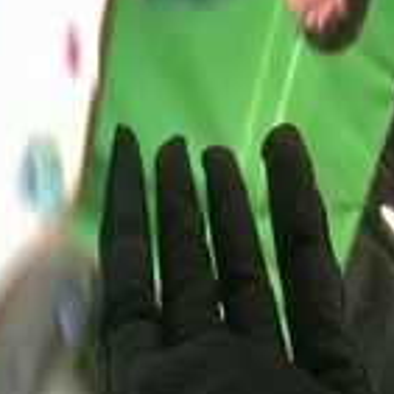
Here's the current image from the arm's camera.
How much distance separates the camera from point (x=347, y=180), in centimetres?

I'd estimate 152.0 centimetres.

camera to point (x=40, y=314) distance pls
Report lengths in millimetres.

Somewhere near 2436 millimetres.

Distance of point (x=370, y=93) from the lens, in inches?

55.8 inches from the camera.

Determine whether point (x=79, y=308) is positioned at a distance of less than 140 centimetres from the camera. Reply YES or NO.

NO

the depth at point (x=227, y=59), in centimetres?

Maybe 138.1 centimetres.

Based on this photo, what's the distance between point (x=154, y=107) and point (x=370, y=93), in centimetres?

Roughly 100.8 centimetres.

